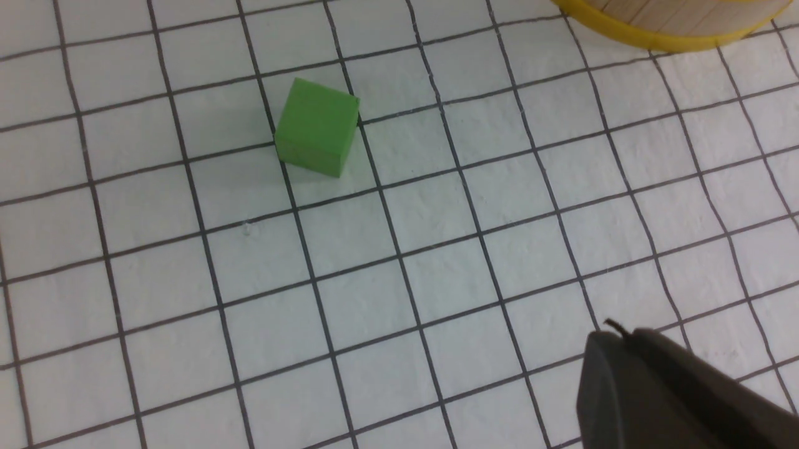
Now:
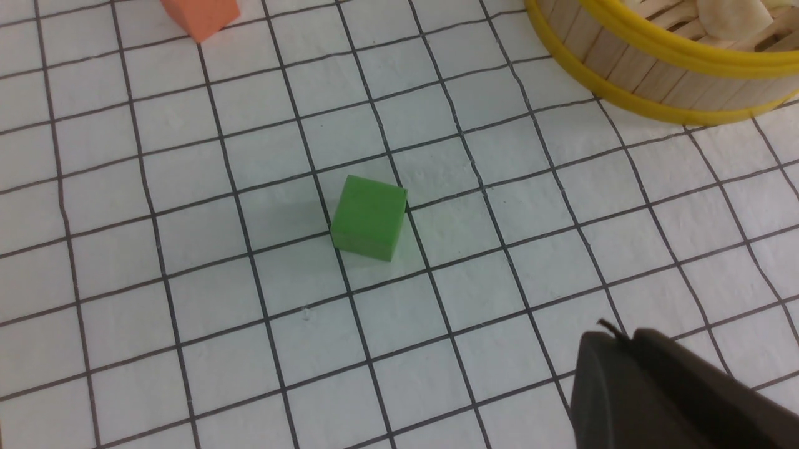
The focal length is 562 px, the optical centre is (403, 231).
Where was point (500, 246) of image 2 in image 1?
[455, 167]
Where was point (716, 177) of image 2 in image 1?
[676, 106]
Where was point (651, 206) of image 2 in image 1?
[610, 132]
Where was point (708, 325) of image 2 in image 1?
[655, 255]
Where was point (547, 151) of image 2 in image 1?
[509, 68]
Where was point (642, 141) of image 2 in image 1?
[606, 64]
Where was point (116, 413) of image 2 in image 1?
[37, 327]
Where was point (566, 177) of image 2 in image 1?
[527, 97]
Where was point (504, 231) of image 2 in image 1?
[459, 152]
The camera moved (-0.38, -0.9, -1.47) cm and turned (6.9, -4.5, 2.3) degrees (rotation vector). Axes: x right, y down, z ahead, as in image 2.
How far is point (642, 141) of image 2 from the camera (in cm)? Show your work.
Match in image 1: (606, 64)
Lens distortion: small
Without the rotation = (606, 64) rotated by (-6.9, 4.5, -2.3) degrees = (645, 123)
Parallax in y = 123 − 141 = -18 px
Pixels from centre = 123 − 231 = -108 px
Depth = (focal length × move down − pixels from centre × move ahead) ÷ parallax = (562 × (-0.9) − (-108) × (-1.47)) ÷ (-18) = (-505.8 − 158.76) ÷ (-18) = -664.56 ÷ (-18) = 36.9 cm
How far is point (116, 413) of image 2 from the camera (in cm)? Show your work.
Match in image 1: (37, 327)
Lens distortion: small
Without the rotation = (37, 327) rotated by (-6.9, 4.5, -2.3) degrees = (93, 406)
Parallax in x = 93 − 116 = -23 px
Pixels from centre = 93 − 403 = -310 px
Depth = (focal length × move right − pixels from centre × move ahead) ÷ parallax = (562 × (-0.38) − (-310) × (-1.47)) ÷ (-23) = (-213.56 − 455.7) ÷ (-23) = -669.26 ÷ (-23) = 29.1 cm
